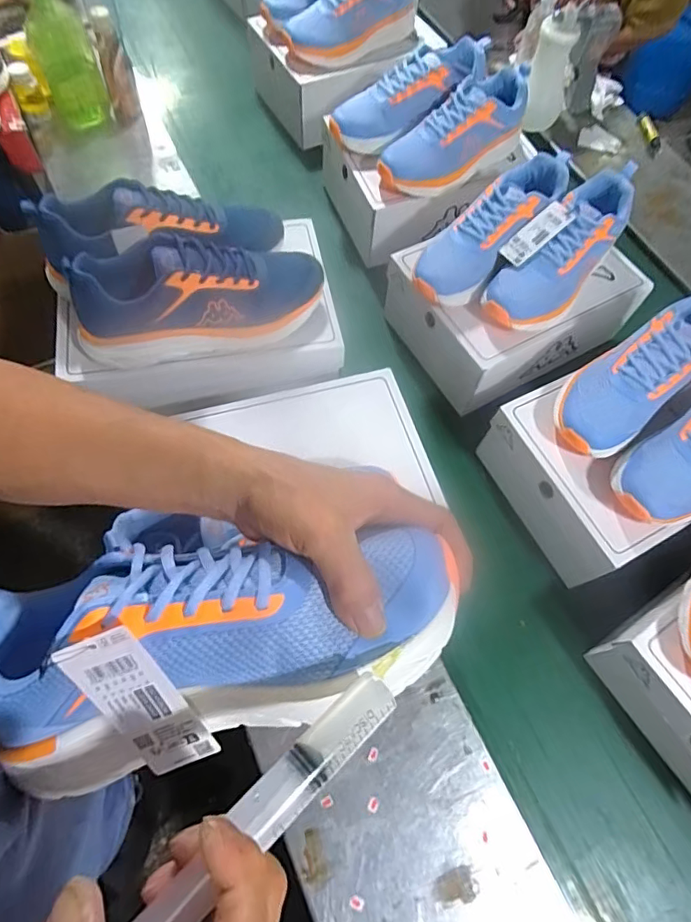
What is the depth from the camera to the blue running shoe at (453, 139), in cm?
82.2
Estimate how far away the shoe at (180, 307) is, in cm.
62.0
